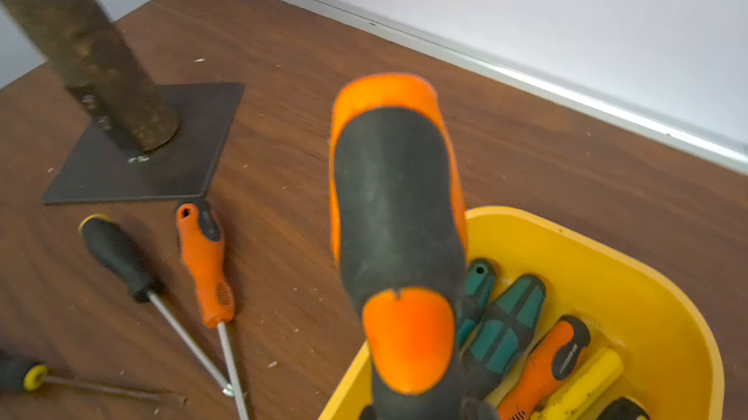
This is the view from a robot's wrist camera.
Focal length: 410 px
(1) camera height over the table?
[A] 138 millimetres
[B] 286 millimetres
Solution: B
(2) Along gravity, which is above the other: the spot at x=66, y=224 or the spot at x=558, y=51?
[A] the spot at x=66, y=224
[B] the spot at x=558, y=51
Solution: B
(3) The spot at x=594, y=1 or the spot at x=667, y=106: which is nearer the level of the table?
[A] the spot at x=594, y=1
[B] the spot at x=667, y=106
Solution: B
